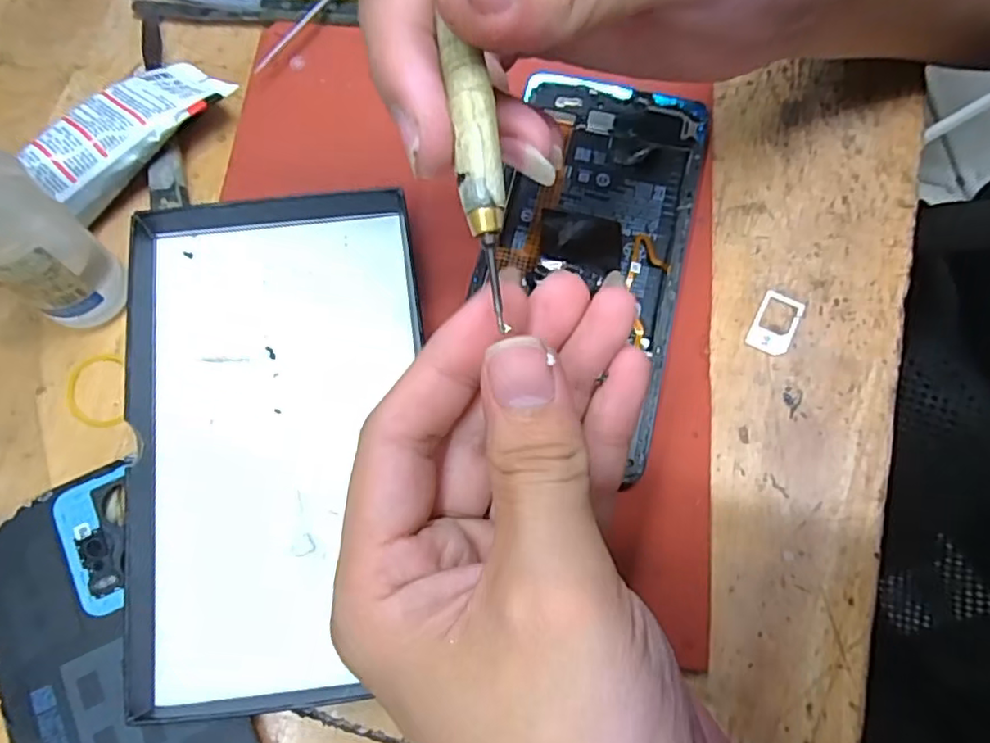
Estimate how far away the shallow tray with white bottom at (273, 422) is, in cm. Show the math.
Edges: (273, 199), (273, 713)
Actual size ≈ 18.1 cm
Apparent size = 713 - 199 = 514 px
Focal length ≈ 600 px
Depth = focal length * actual size / apparent size = 600 * 18.1 / 514 = 21.1 cm
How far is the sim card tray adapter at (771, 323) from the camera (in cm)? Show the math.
Edges: (787, 296), (762, 353)
Actual size ≈ 2.4 cm
Apparent size = sqrt((787 - 762)^2 + (353 - 296)^2) = 62 px
Depth = focal length * actual size / apparent size = 600 * 2.4 / 62 = 23.2 cm
